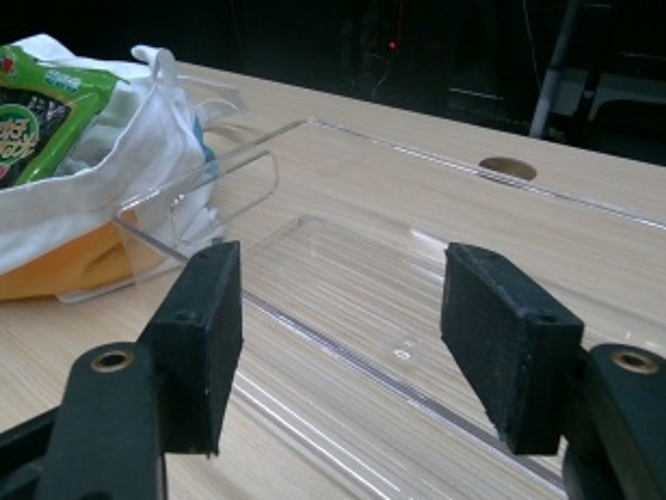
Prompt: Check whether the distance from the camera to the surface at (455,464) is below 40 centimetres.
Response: Yes

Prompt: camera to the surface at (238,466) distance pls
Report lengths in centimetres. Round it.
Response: It's roughly 20 centimetres from the lens.

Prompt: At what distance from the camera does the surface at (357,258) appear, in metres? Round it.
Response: Somewhere near 0.32 metres.

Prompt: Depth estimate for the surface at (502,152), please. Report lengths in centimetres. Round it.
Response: 46 centimetres or so.

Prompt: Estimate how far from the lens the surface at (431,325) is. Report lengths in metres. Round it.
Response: Depth: 0.27 metres.

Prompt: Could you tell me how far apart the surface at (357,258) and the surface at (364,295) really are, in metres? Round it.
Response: Around 0.04 metres.

